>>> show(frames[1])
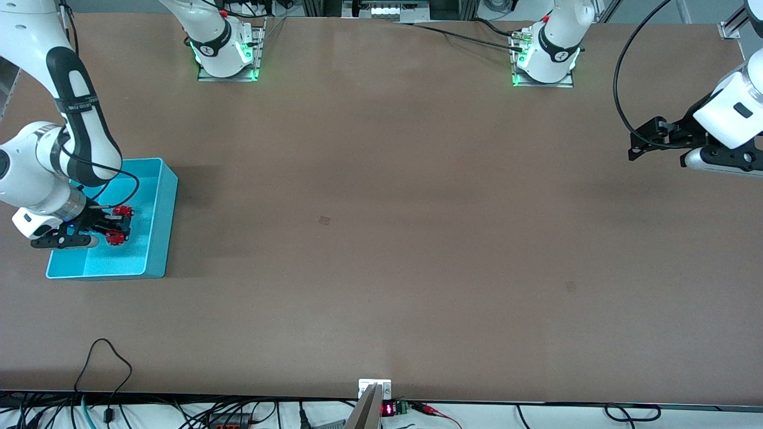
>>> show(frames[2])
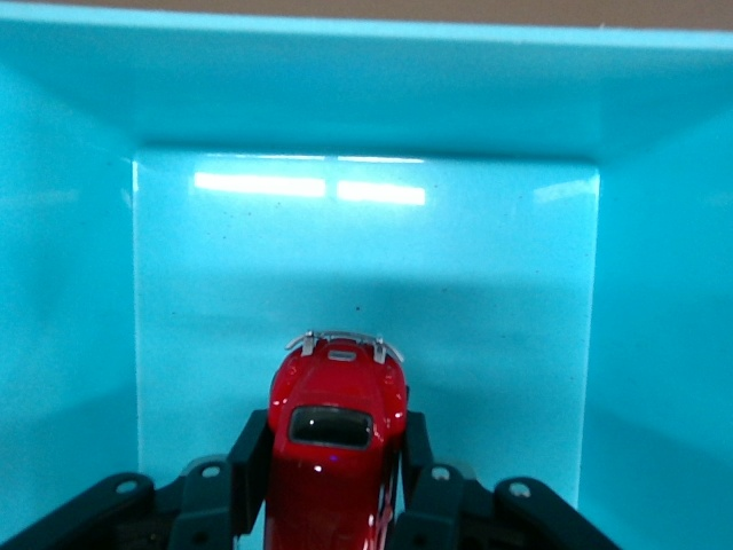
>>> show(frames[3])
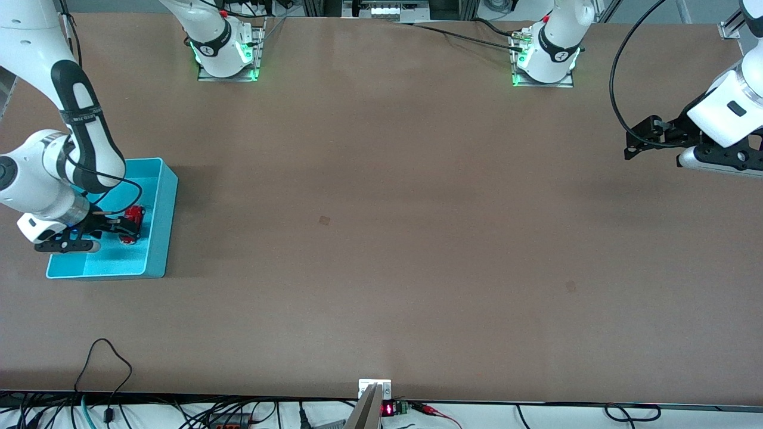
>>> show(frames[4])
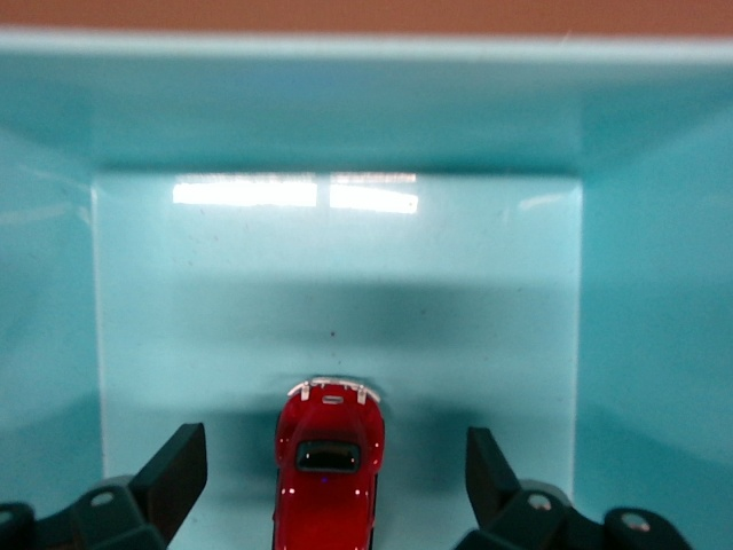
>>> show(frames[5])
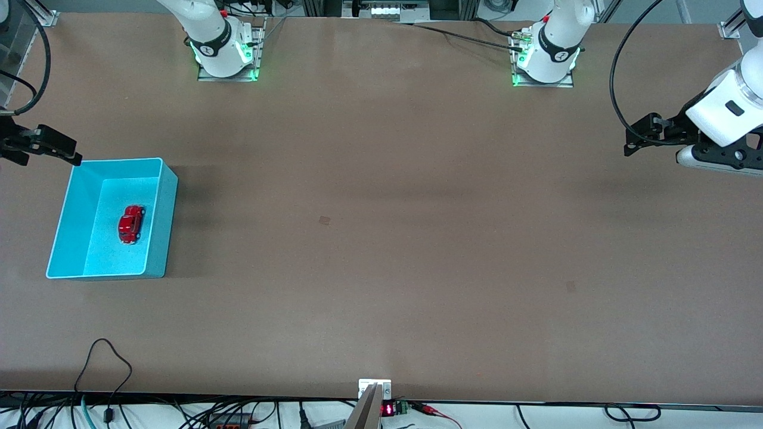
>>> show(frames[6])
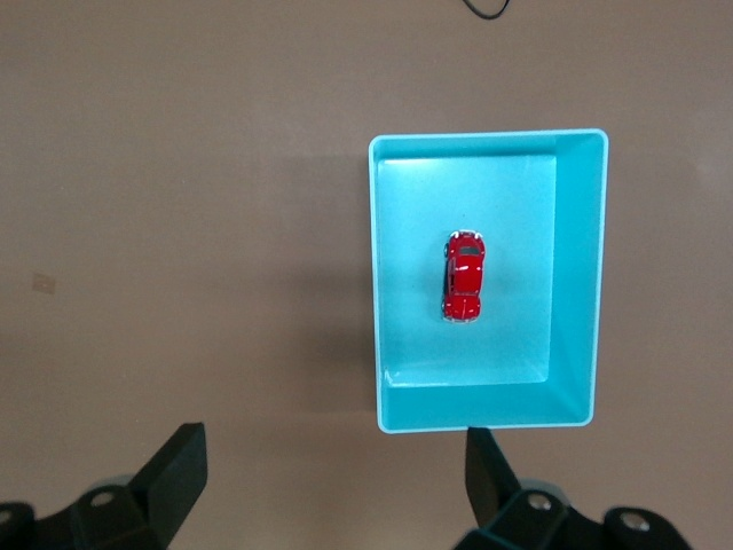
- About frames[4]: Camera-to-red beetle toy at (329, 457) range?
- Looks like 164 mm.
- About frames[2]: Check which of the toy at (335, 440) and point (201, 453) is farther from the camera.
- That's point (201, 453).
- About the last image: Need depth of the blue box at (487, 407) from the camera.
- The blue box at (487, 407) sits about 527 mm away.
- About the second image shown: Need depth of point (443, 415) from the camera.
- Estimated at 214 mm.
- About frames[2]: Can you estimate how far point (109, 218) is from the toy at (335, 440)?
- They're about 138 mm apart.
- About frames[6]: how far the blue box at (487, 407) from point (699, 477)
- Estimated: 345 mm.
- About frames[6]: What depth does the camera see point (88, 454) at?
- It's 599 mm away.
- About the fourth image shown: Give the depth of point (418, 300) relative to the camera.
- 198 mm from the camera.
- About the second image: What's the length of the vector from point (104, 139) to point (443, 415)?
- They're about 192 mm apart.
